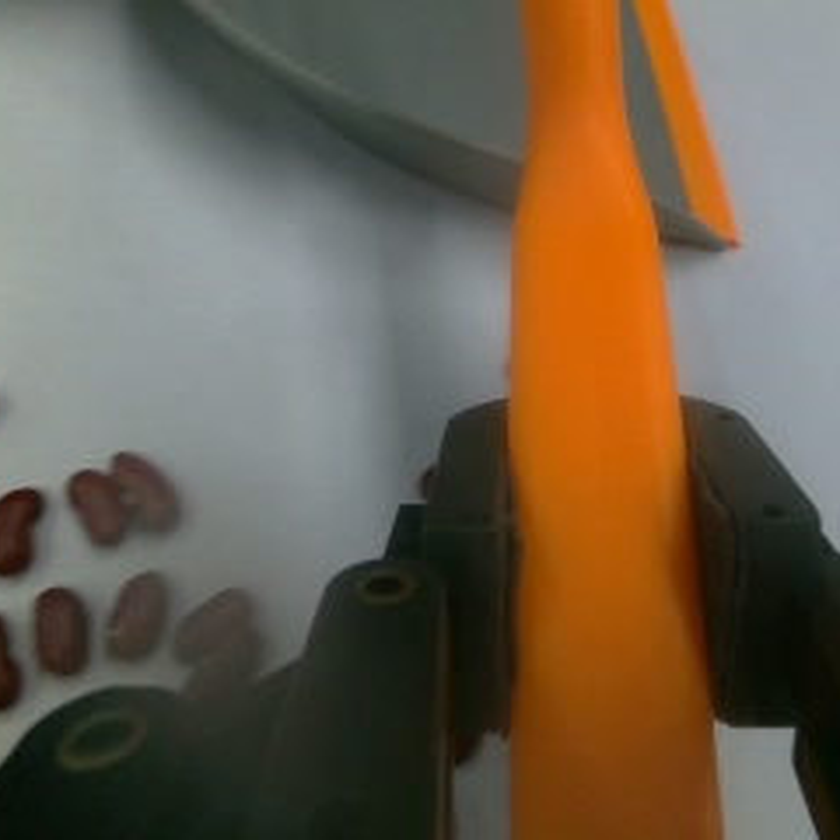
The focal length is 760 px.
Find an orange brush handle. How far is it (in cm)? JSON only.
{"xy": [610, 726], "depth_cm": 7.4}
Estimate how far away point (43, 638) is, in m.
0.125
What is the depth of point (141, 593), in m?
0.131
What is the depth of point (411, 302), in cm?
17.3
